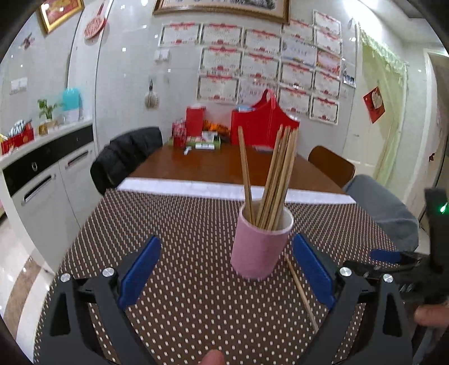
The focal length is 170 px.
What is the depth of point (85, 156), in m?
0.94
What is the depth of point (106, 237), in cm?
27.2
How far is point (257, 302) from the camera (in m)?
0.21
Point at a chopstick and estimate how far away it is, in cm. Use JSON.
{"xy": [290, 266], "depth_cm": 27.2}
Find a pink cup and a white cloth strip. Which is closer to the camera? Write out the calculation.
Pink cup: pixel (258, 248), depth ≈ 22.1 cm
White cloth strip: pixel (198, 189), depth ≈ 48.8 cm
Depths: 22.1 < 48.8
Closer to the camera: pink cup
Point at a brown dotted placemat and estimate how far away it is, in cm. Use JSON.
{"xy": [194, 306], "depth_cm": 20.1}
